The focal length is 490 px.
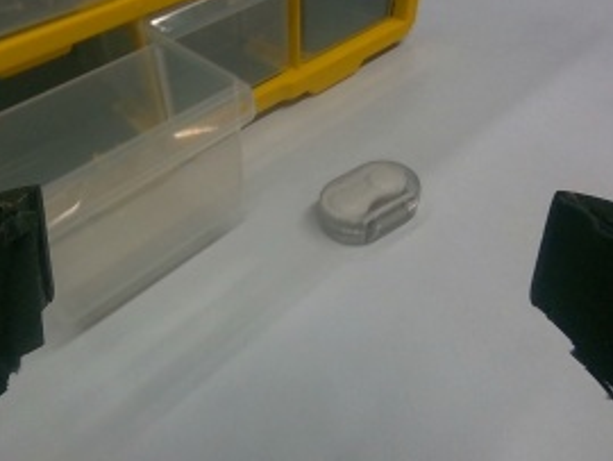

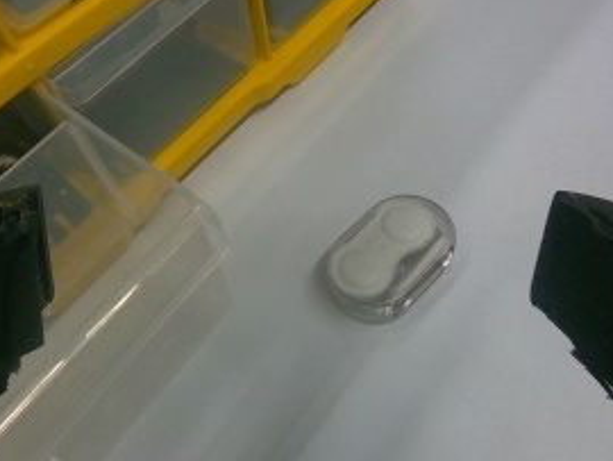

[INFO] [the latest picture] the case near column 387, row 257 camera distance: 21.7 centimetres.
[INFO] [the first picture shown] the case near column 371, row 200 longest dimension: 6.6 centimetres.
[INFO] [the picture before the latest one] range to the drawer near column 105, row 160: 18.8 centimetres.
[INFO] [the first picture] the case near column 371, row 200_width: 4.3 centimetres.
